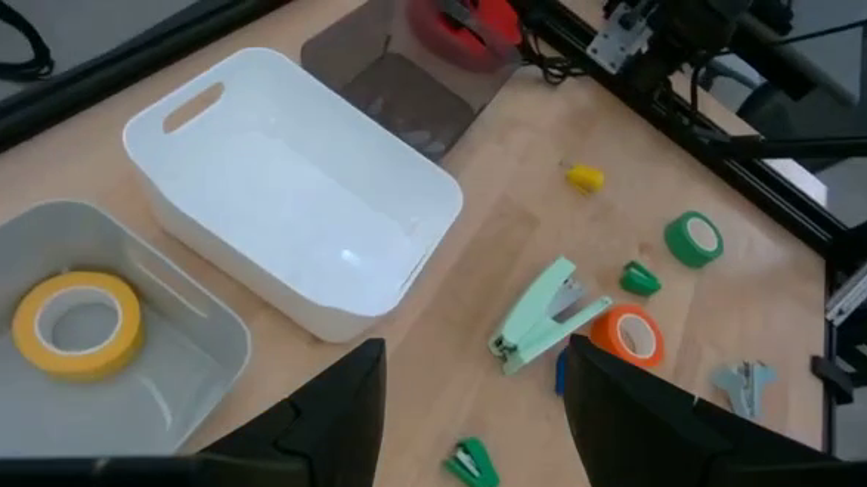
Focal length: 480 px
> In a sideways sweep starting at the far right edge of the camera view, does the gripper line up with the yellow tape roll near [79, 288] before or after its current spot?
after
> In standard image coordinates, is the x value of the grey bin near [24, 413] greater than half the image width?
no
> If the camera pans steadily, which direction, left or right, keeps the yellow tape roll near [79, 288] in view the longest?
left
